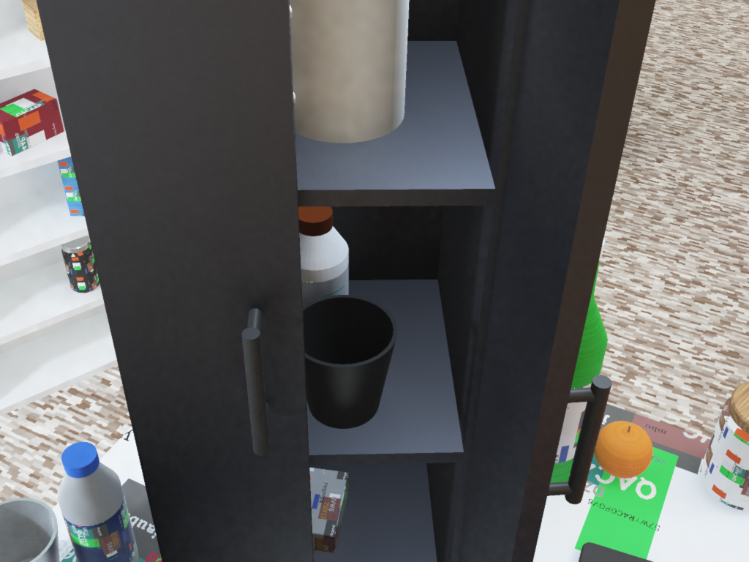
The distance between the lens and the mug at x=348, y=67 is 534 millimetres.
The bottle at x=94, y=508 has a depth from the camera of 789 millimetres.
Comparing how far the point at x=676, y=296 and the cup at x=347, y=342 are from the camera, the nearer is the cup at x=347, y=342.
Seen from the camera, the point at x=128, y=192 lies at a depth of 502 millimetres.
Of the pair the point at x=290, y=555 and the point at x=671, y=124, the one farther out is the point at x=671, y=124.
The z-distance from the camera to the point at x=558, y=360 is 449 millimetres.
